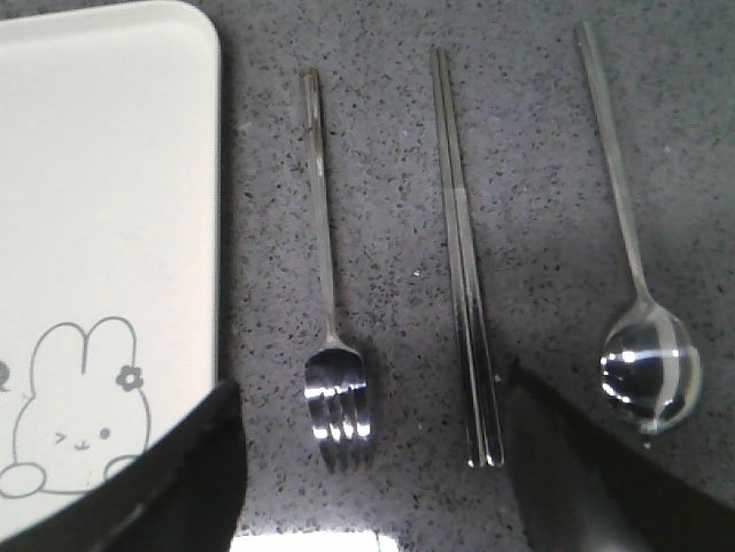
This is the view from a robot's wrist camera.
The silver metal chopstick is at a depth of 22.3 cm.
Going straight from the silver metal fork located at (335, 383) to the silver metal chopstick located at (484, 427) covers 6.1 cm.
